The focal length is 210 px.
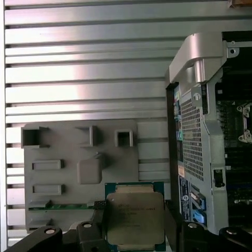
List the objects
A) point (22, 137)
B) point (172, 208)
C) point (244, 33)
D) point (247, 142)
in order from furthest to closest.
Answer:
1. point (247, 142)
2. point (22, 137)
3. point (244, 33)
4. point (172, 208)

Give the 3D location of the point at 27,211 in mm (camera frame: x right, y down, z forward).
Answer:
(-187, 162, 389)

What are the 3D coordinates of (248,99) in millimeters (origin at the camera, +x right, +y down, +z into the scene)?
(226, -49, 386)

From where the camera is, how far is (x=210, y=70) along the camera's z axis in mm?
242

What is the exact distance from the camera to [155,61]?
1.355 feet

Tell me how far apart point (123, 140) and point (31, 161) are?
177mm

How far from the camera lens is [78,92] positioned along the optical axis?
409mm

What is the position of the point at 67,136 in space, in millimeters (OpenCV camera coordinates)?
(-112, 21, 399)

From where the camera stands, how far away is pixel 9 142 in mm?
405

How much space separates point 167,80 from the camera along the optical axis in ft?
1.244

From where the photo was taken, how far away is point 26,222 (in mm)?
388

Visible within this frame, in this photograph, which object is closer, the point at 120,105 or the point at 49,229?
the point at 49,229

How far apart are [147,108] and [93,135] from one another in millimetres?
120

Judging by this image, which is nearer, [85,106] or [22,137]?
[22,137]

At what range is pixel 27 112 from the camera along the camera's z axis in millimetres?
407

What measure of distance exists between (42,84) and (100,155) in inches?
7.43

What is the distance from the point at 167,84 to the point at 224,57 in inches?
5.65

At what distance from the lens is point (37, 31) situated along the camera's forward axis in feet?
1.368

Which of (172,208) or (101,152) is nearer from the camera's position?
(172,208)

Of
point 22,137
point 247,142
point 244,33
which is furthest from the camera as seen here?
point 247,142

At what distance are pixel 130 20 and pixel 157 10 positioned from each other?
57 millimetres

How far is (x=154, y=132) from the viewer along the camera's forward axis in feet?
1.331

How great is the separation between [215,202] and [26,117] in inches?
14.15
